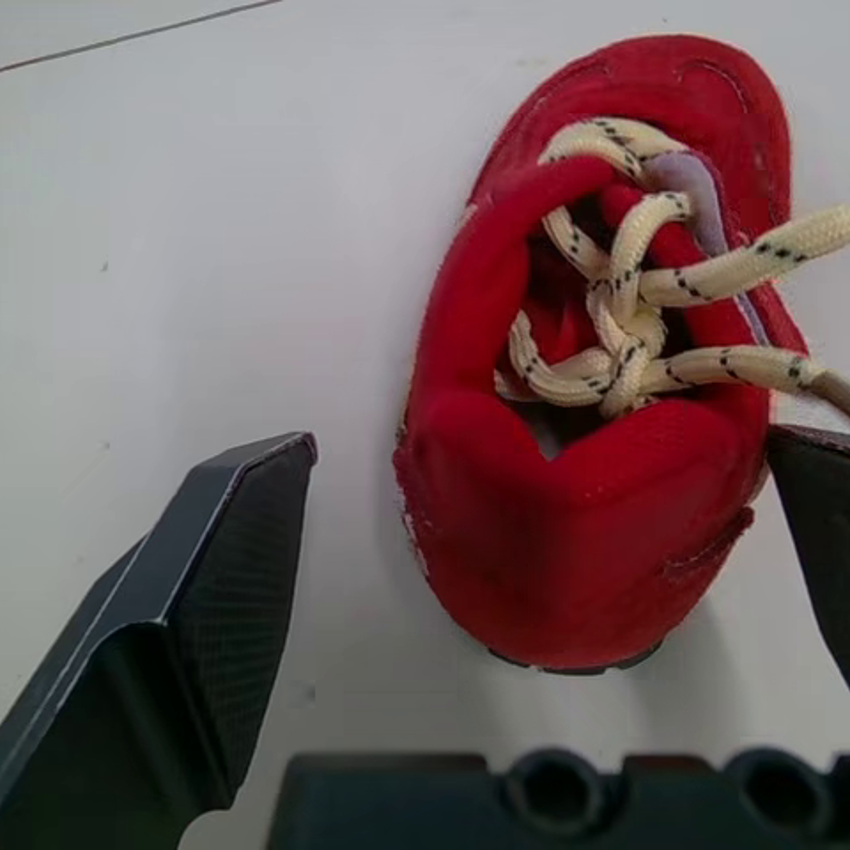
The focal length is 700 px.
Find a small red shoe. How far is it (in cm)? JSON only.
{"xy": [569, 553], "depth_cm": 8.0}
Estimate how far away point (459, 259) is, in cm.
9.8
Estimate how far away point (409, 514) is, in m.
0.102
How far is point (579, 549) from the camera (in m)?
0.080
